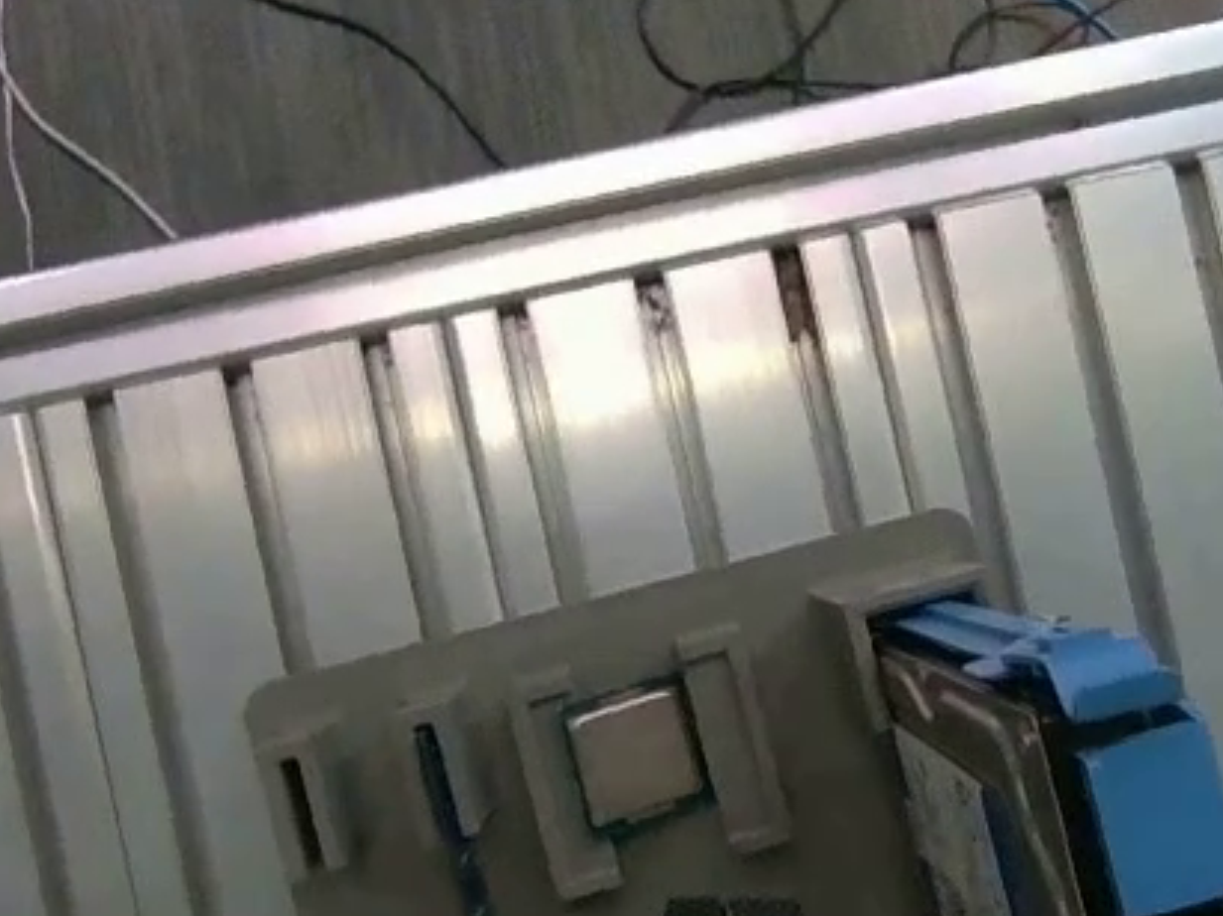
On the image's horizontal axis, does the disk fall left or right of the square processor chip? Right.
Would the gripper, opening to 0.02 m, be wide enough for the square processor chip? No.
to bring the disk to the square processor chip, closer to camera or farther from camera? Farther.
